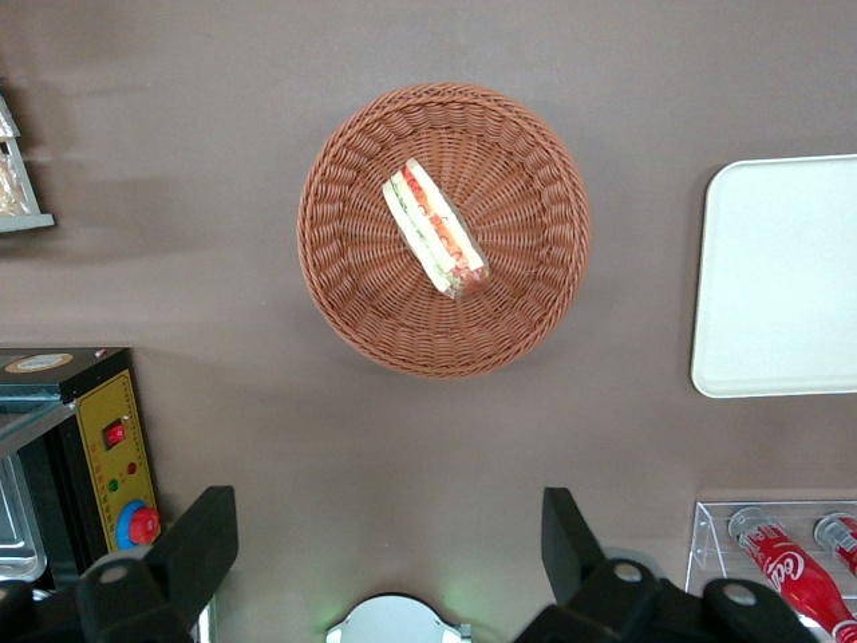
Should a claim that the round reddish-brown basket at <348, 268> takes up more space than the sandwich be corrected?
Options: no | yes
no
Which would you need a bigger bag to carry, the sandwich or the round reddish-brown basket at <348, 268>?
Options: the round reddish-brown basket | the sandwich
the round reddish-brown basket
Turning the picture 90 degrees clockwise into portrait, which half would hold the cream tray at <784, 276>, the bottom or top?
Options: top | bottom
bottom
